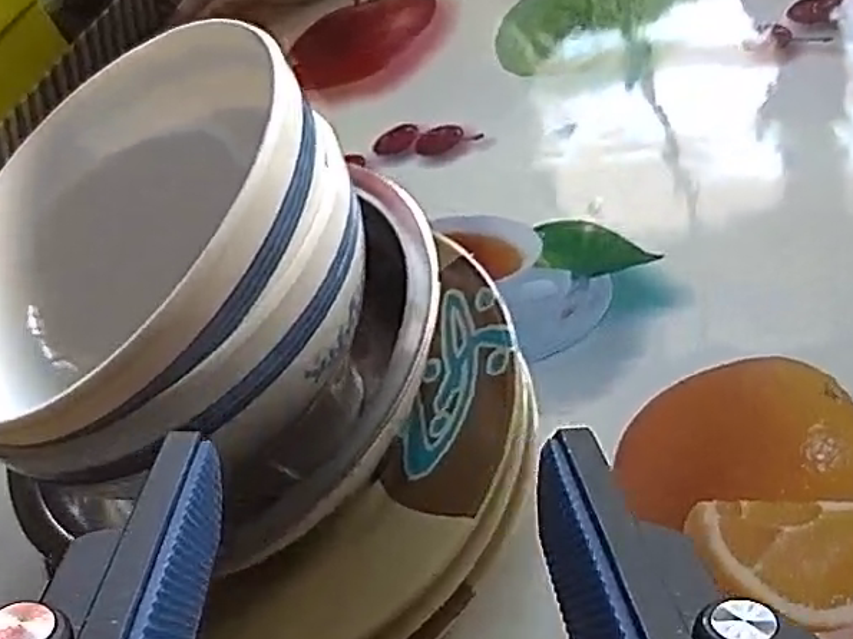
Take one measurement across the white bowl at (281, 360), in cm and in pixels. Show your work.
Physical size ≈ 7.7 cm
Opposite edges: (88, 483), (359, 219)
Size in the image = sqrt((359 - 88)^2 + (483 - 219)^2) = 378 px
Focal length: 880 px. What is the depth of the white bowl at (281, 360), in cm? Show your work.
Depth = focal length * physical size / size in the image = 880 * 7.7 / 378 = 17.9 cm
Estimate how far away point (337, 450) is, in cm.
17.9
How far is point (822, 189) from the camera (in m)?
0.239
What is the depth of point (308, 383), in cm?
17.6
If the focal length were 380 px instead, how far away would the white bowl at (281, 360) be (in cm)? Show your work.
Depth = focal length * physical size / size in the image = 380 * 7.7 / 378 = 7.7 cm
